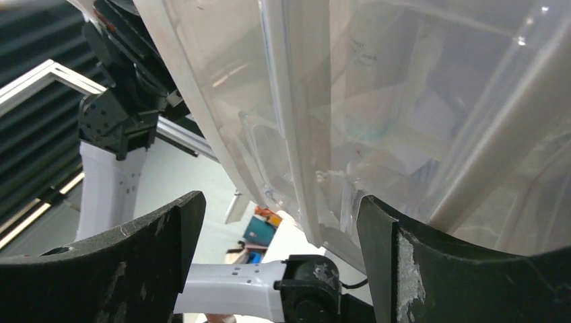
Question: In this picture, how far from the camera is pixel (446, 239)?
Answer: 8.1 centimetres

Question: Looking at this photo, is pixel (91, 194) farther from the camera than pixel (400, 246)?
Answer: Yes

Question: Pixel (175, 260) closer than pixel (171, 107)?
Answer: Yes

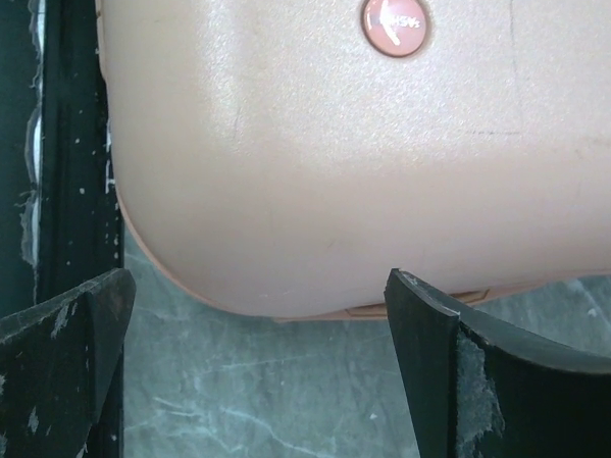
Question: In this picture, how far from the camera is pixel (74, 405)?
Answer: 10.5 centimetres

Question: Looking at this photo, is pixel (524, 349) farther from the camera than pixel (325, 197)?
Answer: No

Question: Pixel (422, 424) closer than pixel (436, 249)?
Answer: Yes

